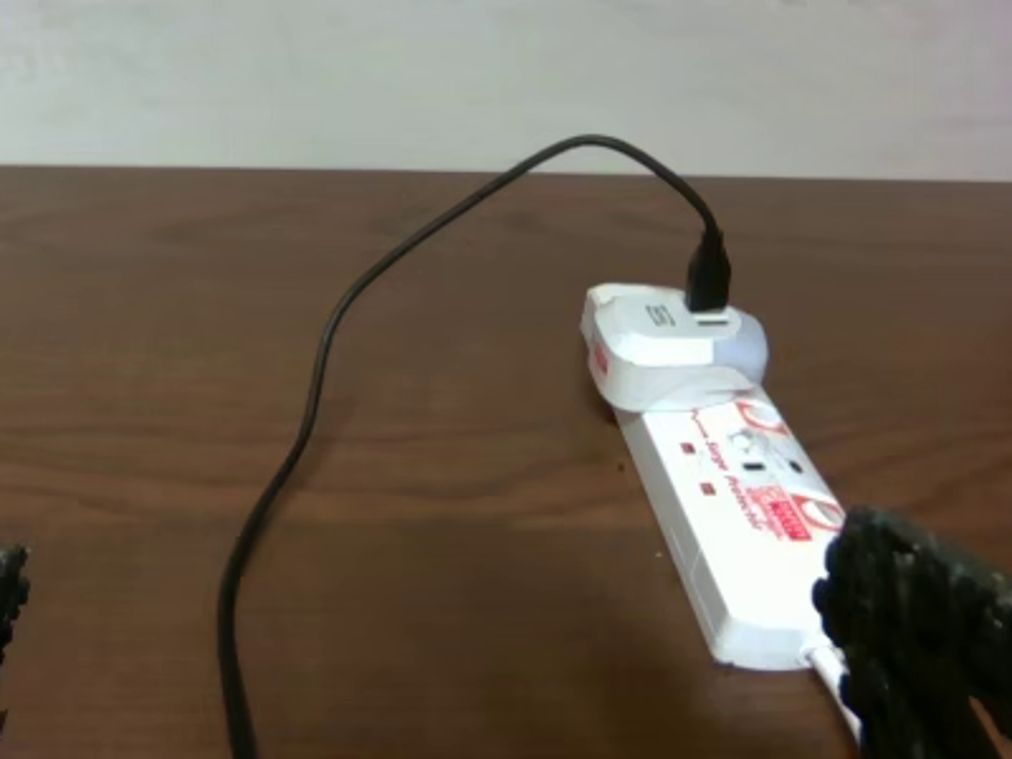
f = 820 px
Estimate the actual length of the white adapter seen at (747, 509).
Around 15.7 cm
